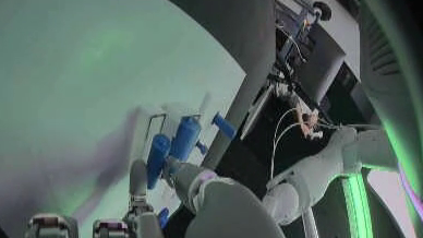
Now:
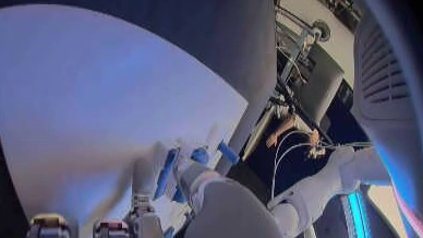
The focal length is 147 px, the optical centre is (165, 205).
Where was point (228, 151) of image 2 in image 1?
[225, 125]
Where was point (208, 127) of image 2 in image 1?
[201, 95]
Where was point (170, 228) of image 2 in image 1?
[164, 210]
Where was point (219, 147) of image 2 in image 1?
[215, 120]
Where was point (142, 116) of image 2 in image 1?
[114, 75]
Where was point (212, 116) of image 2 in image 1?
[205, 82]
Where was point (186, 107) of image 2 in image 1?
[173, 68]
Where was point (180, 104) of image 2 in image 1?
[164, 63]
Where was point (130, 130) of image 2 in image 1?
[100, 93]
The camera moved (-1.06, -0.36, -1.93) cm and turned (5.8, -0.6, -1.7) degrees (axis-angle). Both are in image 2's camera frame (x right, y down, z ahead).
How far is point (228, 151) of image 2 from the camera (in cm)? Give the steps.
Same point in image 1: (225, 125)
Lens distortion: too large to triangulate
Depth by eye ~ 24.4 cm
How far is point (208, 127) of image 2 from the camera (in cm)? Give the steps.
Same point in image 1: (201, 95)
Lens distortion: too large to triangulate
Depth by eye ~ 18.5 cm
